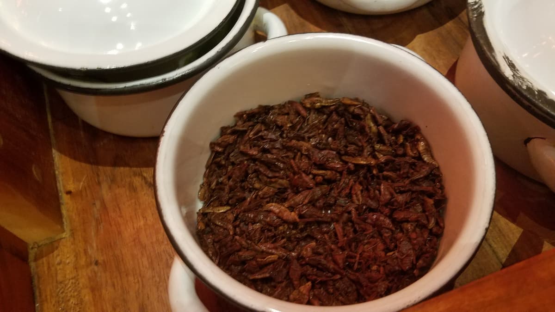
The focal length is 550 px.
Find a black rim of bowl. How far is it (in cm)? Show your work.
Pixel: (247, 307)
Endpoints: (161, 221), (488, 227)
Size in pixels = sqrt((488 - 161)**2 + (227 - 221)**2) = 327 px
Physical size ~ 14.3 cm
Depth = focal length * physical size / size in pixels = 550 * 14.3 / 327 = 24.1 cm
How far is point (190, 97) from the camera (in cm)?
28.0
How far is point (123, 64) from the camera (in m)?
0.28
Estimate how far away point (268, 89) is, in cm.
32.0
